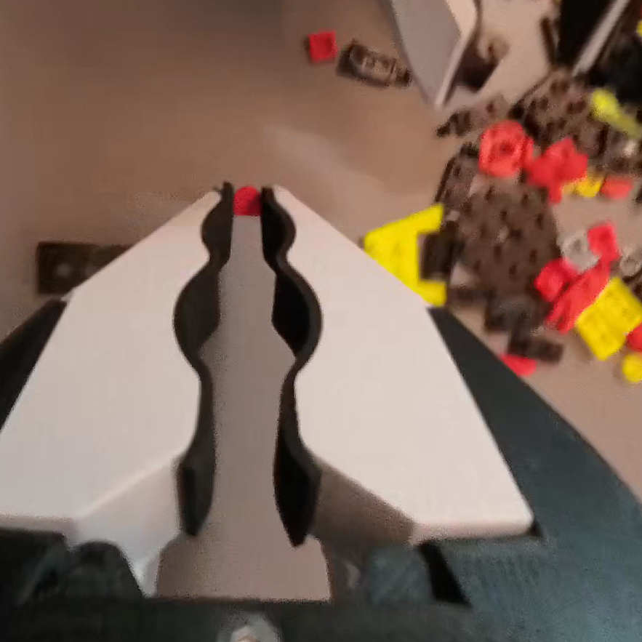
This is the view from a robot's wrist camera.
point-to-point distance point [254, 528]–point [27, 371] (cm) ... 14
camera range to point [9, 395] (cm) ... 8
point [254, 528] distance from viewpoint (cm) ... 20
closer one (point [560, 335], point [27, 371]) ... point [27, 371]
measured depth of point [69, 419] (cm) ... 7
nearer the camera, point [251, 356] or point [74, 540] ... point [74, 540]
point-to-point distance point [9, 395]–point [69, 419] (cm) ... 1
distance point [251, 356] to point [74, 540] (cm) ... 13
